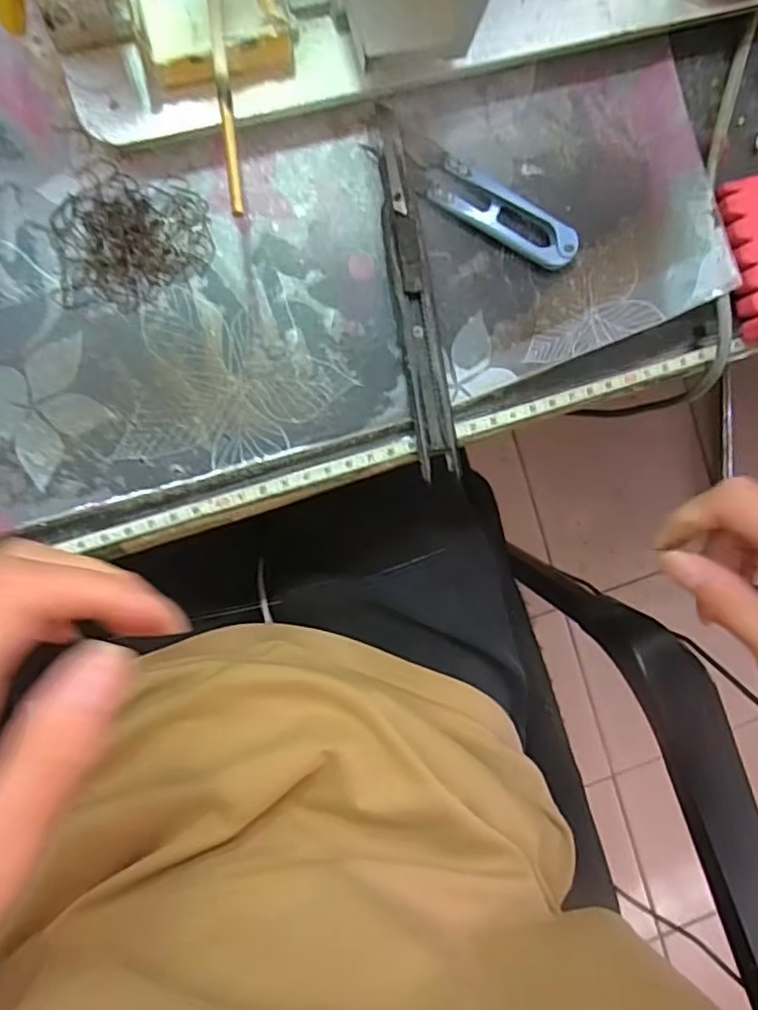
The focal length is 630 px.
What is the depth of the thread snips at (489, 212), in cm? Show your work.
Opposite edges: (422, 167), (576, 257)
Actual span parallel to the image plane ~ 8.0 cm
Span in the image = sqrt((576 - 422)**2 + (257 - 167)**2) = 178 px
Depth = focal length * actual span / span in the image = 630 * 8.0 / 178 = 28.3 cm
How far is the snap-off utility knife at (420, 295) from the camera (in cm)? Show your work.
Opposite edges: (378, 103), (440, 456)
Actual span parallel to the image plane ~ 15.7 cm
Span in the image = sqrt((440 - 378)**2 + (456 - 103)**2) = 358 px
Depth = focal length * actual span / span in the image = 630 * 15.7 / 358 = 27.6 cm
